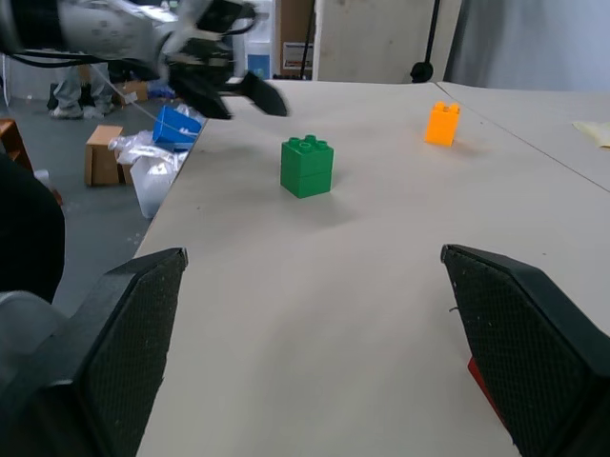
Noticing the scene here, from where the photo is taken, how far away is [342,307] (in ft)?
0.67

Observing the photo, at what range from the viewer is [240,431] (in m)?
0.14

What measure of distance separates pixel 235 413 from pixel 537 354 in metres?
0.12

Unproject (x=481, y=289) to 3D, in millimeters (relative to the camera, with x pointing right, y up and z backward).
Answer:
(41, -14, -84)

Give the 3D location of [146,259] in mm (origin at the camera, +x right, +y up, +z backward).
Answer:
(-35, -7, -86)

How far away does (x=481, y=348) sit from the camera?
83 millimetres

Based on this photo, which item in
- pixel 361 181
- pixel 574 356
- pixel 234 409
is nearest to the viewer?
pixel 574 356

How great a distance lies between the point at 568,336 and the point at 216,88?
0.38 metres

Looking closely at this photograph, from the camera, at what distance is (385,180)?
346 mm

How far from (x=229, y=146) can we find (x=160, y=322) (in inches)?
13.12

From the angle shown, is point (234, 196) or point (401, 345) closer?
point (401, 345)

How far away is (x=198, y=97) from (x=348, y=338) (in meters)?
0.28

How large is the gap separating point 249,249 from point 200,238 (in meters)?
0.04

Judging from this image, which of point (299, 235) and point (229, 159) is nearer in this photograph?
point (299, 235)

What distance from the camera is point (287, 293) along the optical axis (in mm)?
211

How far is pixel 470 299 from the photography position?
0.293 ft

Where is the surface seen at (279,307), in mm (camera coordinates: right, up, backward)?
(-11, -43, -201)

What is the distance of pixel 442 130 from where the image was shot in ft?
1.41

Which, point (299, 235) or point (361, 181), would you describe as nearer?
point (299, 235)

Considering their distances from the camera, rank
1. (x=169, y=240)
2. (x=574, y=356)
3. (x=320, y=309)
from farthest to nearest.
(x=169, y=240) > (x=320, y=309) > (x=574, y=356)

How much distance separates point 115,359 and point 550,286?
0.08 metres

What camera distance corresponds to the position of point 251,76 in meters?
0.39

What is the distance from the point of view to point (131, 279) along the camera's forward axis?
73mm
